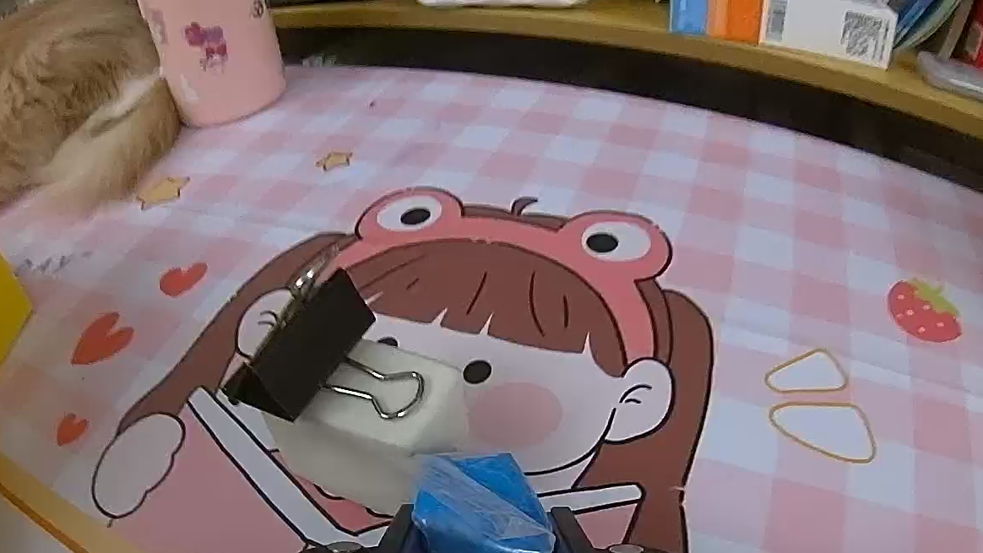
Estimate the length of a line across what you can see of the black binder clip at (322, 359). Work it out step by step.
Actual span ≈ 4.1 cm
Edges: (273, 326), (405, 415)
Span in the image = √((405 − 273)² + (415 − 326)²) = 159 px
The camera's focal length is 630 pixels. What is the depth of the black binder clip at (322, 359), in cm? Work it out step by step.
Distance from the camera = focal length × actual span ÷ span in the image = 630 × 4.1 ÷ 159 = 16.2 cm
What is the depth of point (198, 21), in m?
0.33
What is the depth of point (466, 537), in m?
0.12
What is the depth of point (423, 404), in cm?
16.0
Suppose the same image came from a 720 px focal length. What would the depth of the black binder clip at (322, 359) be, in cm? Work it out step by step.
Distance from the camera = focal length × actual span ÷ span in the image = 720 × 4.1 ÷ 159 = 18.6 cm
